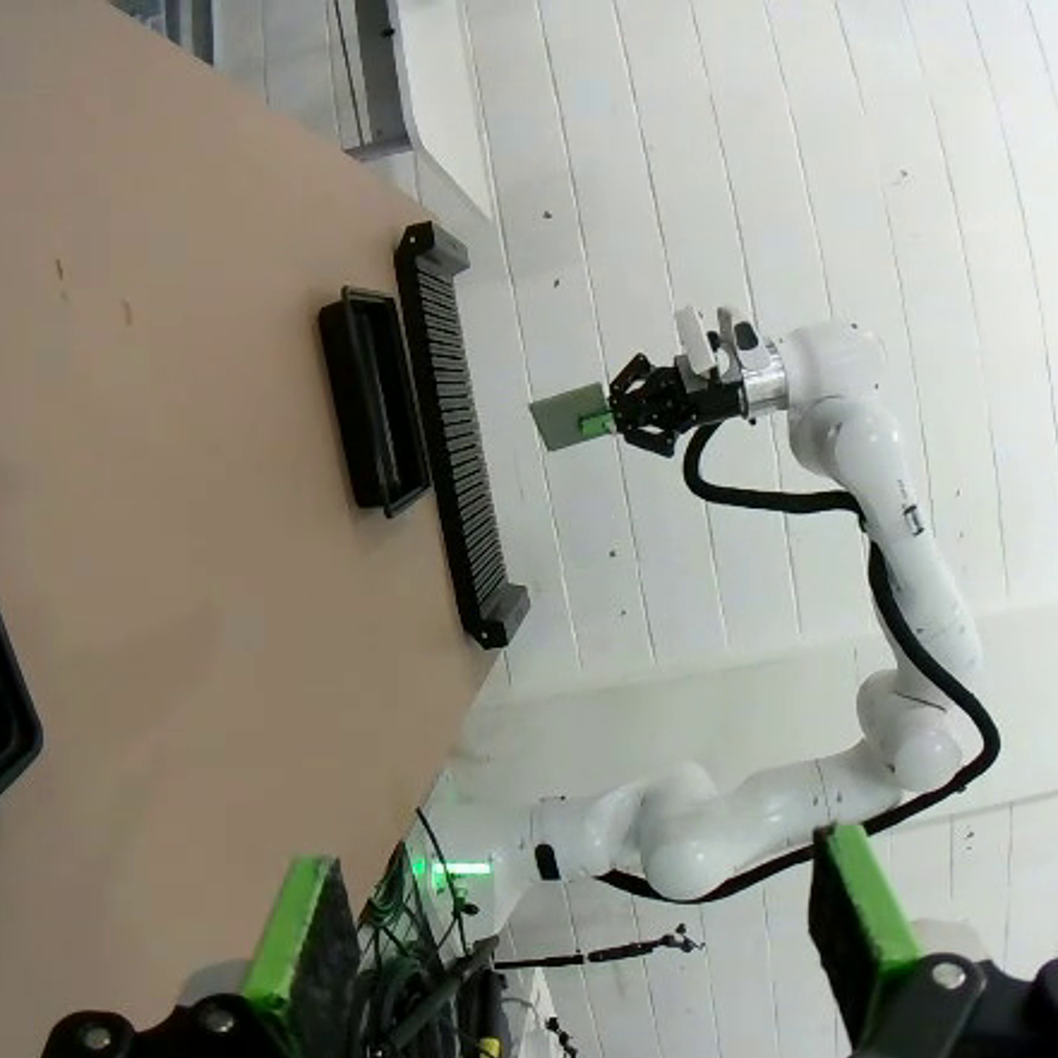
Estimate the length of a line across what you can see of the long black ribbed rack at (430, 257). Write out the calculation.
Real size: about 48.1 cm
Edges: (423, 223), (499, 646)
Size in the image = sqrt((499 - 423)^2 + (646 - 223)^2) = 430 px
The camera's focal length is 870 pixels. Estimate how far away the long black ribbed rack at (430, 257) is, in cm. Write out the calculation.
Distance from the camera = focal length * real size / size in the image = 870 * 48.1 / 430 = 97.3 cm
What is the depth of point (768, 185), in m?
1.967
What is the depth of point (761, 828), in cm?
103.4
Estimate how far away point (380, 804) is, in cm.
63.3
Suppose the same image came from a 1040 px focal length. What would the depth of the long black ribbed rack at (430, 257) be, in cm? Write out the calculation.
Distance from the camera = focal length * real size / size in the image = 1040 * 48.1 / 430 = 116.3 cm
